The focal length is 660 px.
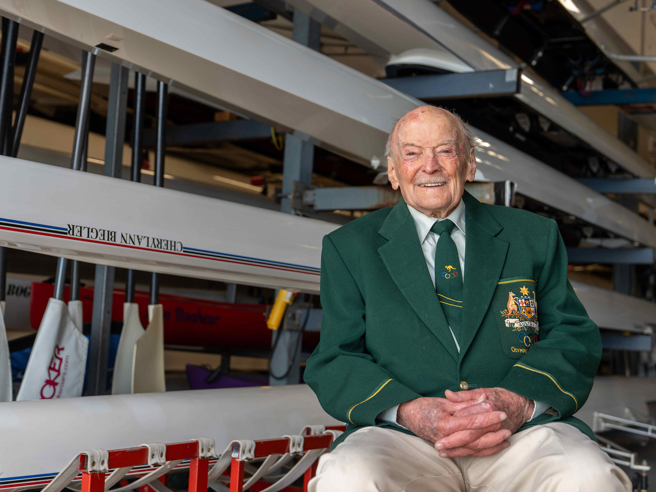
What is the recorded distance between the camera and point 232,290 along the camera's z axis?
537 centimetres

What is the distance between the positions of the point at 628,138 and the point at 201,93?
16.2 feet

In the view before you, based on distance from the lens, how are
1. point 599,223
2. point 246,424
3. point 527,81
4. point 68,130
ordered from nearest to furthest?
point 246,424, point 527,81, point 599,223, point 68,130

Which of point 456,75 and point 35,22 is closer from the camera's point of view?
point 35,22

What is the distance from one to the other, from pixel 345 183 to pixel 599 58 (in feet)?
9.48

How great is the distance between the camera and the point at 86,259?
7.35 feet

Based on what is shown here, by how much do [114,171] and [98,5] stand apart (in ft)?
2.66

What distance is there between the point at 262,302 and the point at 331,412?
4.19m

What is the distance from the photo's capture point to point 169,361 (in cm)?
712

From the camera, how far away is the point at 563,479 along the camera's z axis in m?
1.16

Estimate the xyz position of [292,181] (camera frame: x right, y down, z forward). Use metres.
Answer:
(-0.17, -0.32, 3.30)

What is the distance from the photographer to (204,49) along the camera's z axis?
2289 mm

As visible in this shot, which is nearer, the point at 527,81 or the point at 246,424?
the point at 246,424

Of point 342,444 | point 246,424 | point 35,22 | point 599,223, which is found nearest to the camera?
point 342,444

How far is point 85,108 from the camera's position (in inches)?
103

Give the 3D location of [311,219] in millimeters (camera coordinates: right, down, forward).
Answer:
(-76, -122, 3009)

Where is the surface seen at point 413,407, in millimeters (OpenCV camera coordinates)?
(167, 314, 1291)

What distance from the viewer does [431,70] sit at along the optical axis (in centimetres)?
327

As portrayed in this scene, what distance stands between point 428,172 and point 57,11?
4.11ft

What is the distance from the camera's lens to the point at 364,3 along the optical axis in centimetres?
283

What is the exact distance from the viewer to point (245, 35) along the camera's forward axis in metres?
2.46

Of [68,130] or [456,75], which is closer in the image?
[456,75]

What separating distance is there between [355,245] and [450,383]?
0.37 metres
